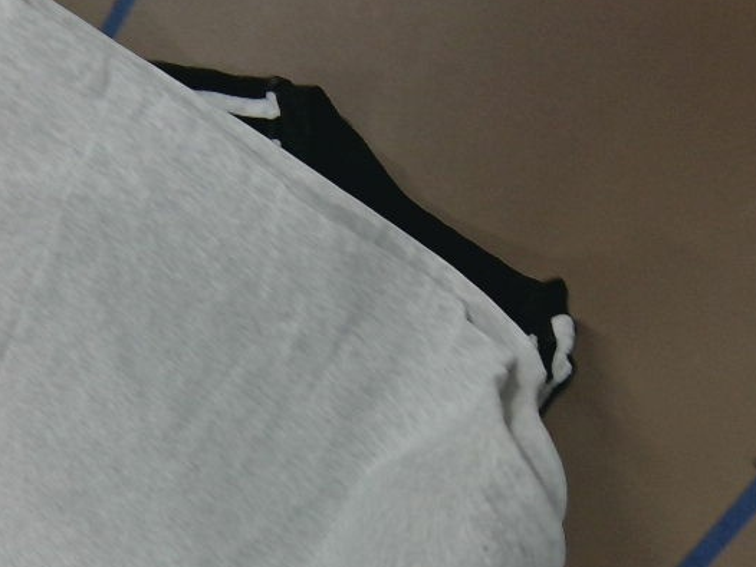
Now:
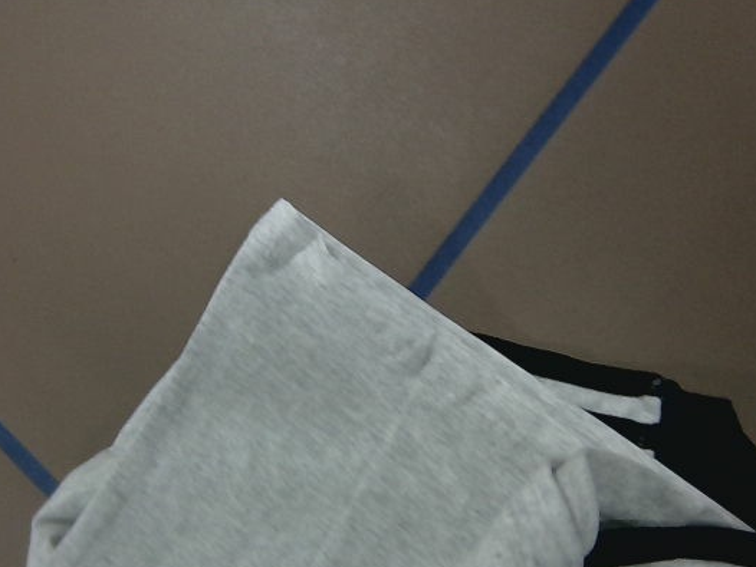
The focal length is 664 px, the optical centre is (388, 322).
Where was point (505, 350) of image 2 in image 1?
[171, 72]
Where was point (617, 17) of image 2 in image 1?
out of view
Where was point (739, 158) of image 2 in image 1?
out of view
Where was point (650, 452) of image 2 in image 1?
[277, 142]
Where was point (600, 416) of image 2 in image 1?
[241, 117]
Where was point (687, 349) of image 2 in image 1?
[304, 55]
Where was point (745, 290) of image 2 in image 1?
[345, 0]
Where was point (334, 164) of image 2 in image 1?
out of view
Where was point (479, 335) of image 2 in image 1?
[152, 61]
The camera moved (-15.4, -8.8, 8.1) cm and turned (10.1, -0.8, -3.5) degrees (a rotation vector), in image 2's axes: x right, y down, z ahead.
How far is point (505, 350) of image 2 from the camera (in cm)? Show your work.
Match in image 1: (171, 72)
Lens distortion: small
Corrected for the turn = (171, 72) rotated by (-10.1, 0.8, 3.5) degrees = (203, 188)
Shift in x = 203 - 505 = -302 px
Pixels from centre = 203 - 388 = -185 px
Depth = (focal length · move right - pixels from centre · move ahead) / shift = (664 · (-15.4) - (-185) · 8.1) / (-302) = (-10225.6 - (-1498.5)) / (-302) = -8727.1 / (-302) = 28.9 cm
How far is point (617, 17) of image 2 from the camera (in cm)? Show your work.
Match in image 1: out of view, so can't triangulate
Depth ≈ 29.6 cm
